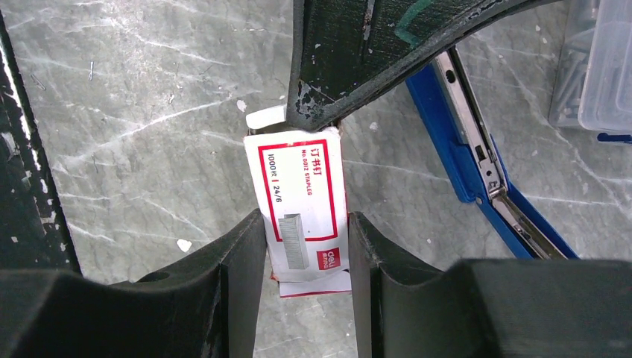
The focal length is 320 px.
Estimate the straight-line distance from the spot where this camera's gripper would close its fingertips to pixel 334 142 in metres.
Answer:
0.043

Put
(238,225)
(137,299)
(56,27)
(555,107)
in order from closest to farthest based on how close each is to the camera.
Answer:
(137,299) → (238,225) → (56,27) → (555,107)

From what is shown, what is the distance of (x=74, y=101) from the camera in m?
0.212

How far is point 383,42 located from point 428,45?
0.014m

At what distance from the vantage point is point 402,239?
0.247 metres

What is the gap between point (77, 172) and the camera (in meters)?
0.217

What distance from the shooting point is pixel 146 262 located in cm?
22.8

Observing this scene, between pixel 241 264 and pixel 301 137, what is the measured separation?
5.1 cm

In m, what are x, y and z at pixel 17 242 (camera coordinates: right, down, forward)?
(-0.206, 0.044, 0.216)

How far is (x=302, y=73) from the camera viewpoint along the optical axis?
11.3cm

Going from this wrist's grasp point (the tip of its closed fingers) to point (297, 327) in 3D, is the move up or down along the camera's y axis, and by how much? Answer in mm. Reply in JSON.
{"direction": "down", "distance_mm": 95}

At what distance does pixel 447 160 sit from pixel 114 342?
23.0 cm

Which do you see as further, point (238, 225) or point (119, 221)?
point (119, 221)

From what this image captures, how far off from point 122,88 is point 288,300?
0.188 metres

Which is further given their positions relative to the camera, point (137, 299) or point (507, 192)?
point (507, 192)

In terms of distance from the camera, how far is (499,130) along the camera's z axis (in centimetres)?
24.6

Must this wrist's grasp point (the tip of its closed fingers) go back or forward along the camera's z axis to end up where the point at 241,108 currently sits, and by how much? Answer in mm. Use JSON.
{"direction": "forward", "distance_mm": 75}

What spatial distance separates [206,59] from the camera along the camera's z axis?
8.59 inches

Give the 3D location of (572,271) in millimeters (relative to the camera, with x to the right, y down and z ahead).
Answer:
(26, 10, 34)

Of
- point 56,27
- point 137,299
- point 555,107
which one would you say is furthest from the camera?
point 555,107

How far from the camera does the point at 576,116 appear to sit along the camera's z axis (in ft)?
0.731

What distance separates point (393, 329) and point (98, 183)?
23.3cm

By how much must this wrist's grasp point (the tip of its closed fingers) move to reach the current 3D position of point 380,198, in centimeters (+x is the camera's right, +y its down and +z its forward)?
(4.9, -0.3, 9.2)

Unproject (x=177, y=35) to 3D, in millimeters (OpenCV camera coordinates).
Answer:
(-97, -95, 215)

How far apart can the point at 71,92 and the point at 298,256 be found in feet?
0.633

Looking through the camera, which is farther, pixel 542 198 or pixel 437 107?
pixel 542 198

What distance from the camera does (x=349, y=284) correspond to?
0.153m
